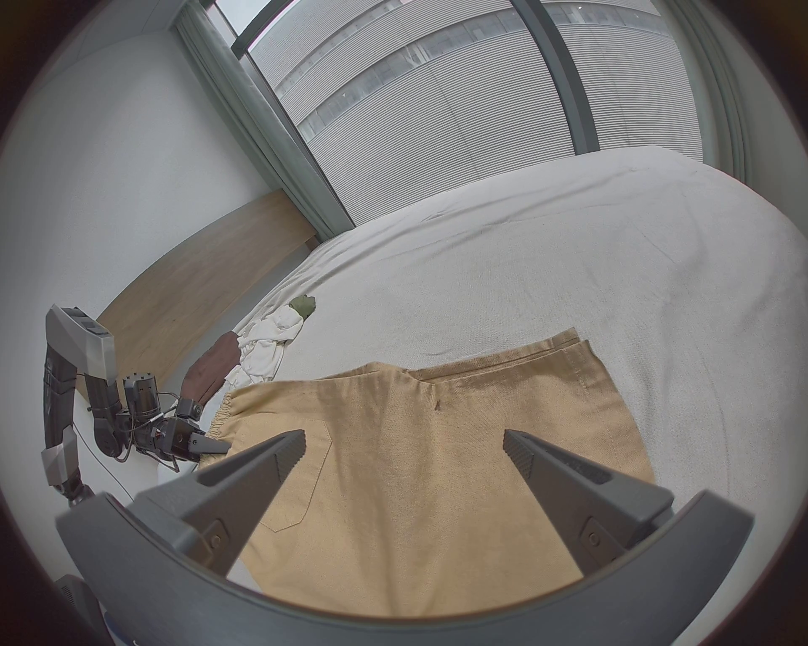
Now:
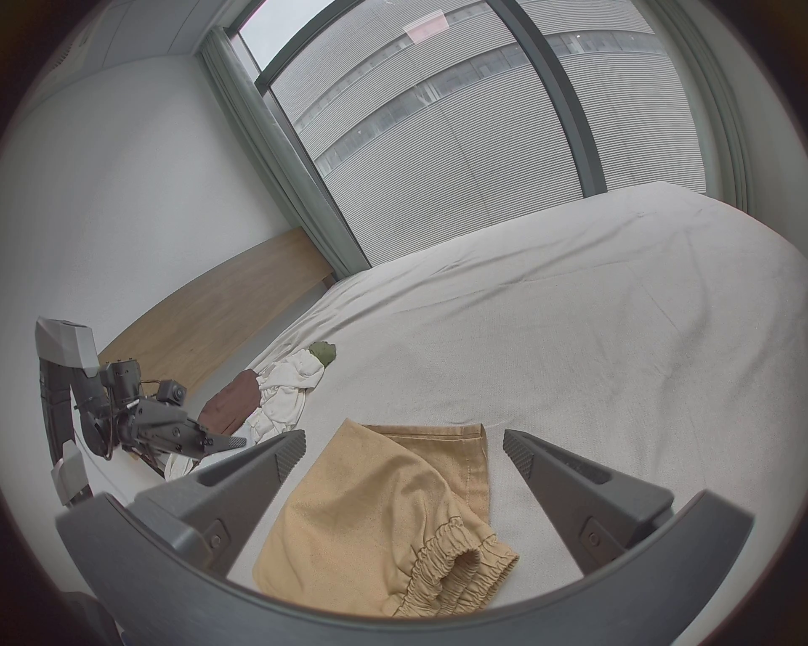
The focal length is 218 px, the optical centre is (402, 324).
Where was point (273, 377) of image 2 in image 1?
[252, 333]
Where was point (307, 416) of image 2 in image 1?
[285, 367]
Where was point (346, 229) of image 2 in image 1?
[329, 189]
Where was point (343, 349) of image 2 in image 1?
[322, 300]
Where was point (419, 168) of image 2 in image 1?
[403, 123]
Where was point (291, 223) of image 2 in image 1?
[272, 185]
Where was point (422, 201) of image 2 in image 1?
[407, 156]
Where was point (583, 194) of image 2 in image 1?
[575, 152]
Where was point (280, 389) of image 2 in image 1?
[257, 343]
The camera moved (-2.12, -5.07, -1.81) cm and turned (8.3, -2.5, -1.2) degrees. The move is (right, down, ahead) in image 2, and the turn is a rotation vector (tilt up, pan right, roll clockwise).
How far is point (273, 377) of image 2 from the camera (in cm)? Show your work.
In image 1: (252, 333)
Lens distortion: too large to triangulate
Depth ≈ 49.5 cm
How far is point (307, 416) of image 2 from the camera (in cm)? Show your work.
In image 1: (285, 367)
Lens distortion: too large to triangulate
Depth ≈ 39.3 cm
